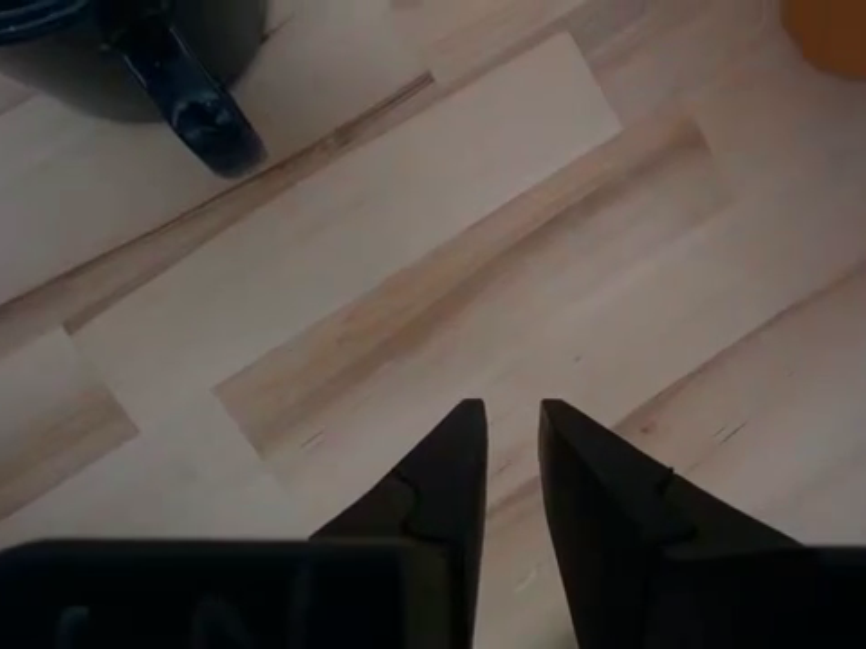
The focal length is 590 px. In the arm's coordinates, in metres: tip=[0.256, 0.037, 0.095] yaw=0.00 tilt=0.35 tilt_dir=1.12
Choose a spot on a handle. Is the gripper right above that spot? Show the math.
Handle: at (197, 107)
Where the gripper would land: (443, 372)
Gap right in the picture ≈ -0.068 m
Gap up in the picture ≈ 0.073 m
Picture right, in the arm's axes = (cos(yaw), sin(yaw)) = (cos(0.00), sin(0.00)) = (1.000, 0.000)
Picture up, in the arm's axes = (-sin(yaw), cos(yaw)) = (0.000, 1.000)
Move = gap right × picture right + gap up × picture up = -0.068 × (1.000, 0.000) + 0.073 × (0.000, 1.000) = (-0.068, 0.073) m
New position = tip + move = (0.256, 0.037) + (-0.068, 0.073) = (0.188, 0.110) m
Length of the move = √((-0.068)² + 0.073²) = 0.100 m
Lined up (within 0.02 m)? 0.100 ≥ 0.02, so no
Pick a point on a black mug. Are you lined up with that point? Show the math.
Black mug: at (138, 60)
Where the gripper would land: (443, 372)
Gap right in the picture ≈ -0.079 m
Gap up in the picture ≈ 0.081 m
Picture right, in the arm's axes = (cos(yaw), sin(yaw)) = (cos(0.00), sin(0.00)) = (1.000, 0.000)
Picture up, in the arm's axes = (-sin(yaw), cos(yaw)) = (0.000, 1.000)
Move = gap right × picture right + gap up × picture up = -0.079 × (1.000, 0.000) + 0.081 × (0.000, 1.000) = (-0.079, 0.081) m
New position = tip + move = (0.256, 0.037) + (-0.079, 0.081) = (0.177, 0.118) m
Length of the move = √((-0.079)² + 0.081²) = 0.113 m
Lined up (within 0.02 m)? 0.113 ≥ 0.02, so no
